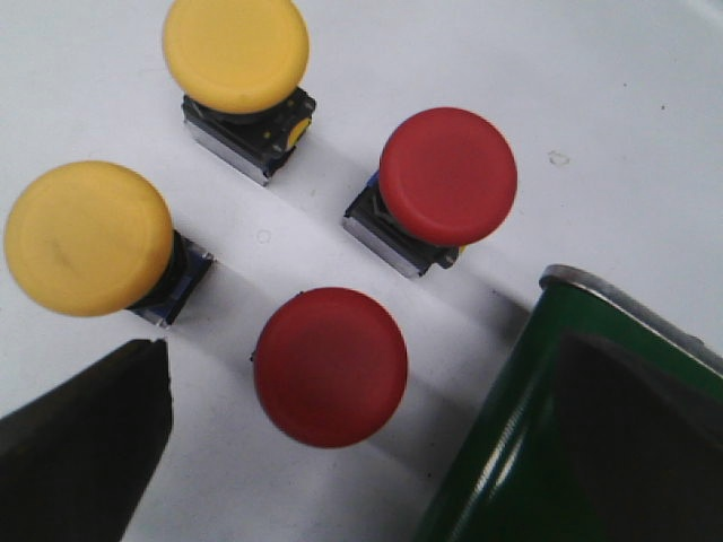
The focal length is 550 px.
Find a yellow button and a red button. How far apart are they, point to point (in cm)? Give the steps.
Yellow button: pixel (88, 230), depth ~ 13.3 cm
Red button: pixel (330, 360), depth ~ 13.6 cm
Offset in the image plane ~ 6.6 cm
Depth offset = 13.6 - 13.3 = 0.3 cm
Total distance = sqrt(offset in the image plane**2 + depth offset**2) = sqrt(6.6**2 + 0.3**2) = 6.6 cm
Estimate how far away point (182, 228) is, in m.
0.210
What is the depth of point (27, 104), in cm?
20.9
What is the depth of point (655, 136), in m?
0.245
